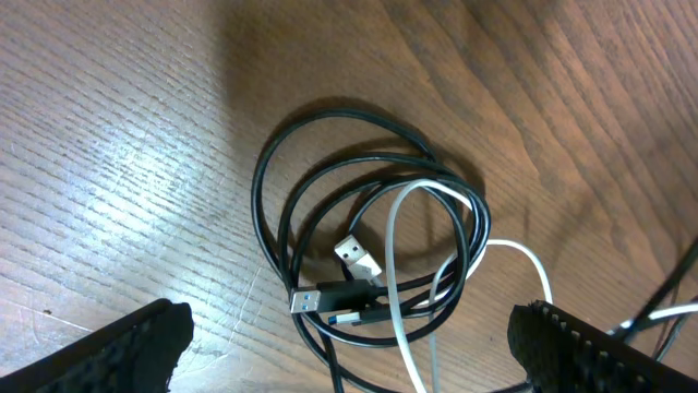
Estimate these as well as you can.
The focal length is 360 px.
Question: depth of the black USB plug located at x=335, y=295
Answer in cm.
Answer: approximately 18.6 centimetres

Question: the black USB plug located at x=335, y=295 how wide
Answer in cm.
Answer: approximately 1.6 centimetres

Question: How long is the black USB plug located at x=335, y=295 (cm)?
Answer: approximately 4.7 centimetres

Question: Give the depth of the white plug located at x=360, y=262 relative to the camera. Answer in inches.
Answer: approximately 7.7 inches

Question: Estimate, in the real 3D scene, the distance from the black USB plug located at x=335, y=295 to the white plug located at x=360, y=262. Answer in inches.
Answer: approximately 0.9 inches

